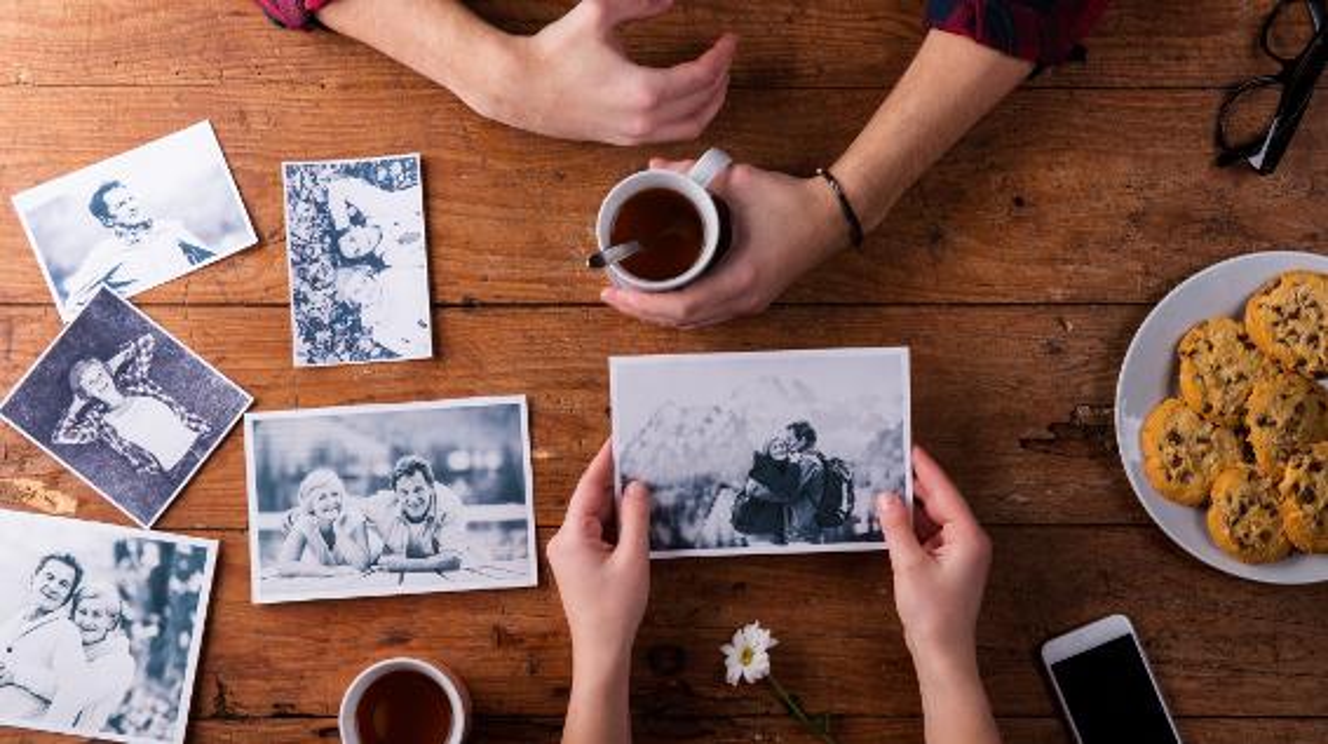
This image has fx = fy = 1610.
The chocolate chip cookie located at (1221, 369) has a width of 0.07 m.
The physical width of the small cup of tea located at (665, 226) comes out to 0.10 m.
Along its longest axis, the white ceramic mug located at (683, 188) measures 0.10 m.
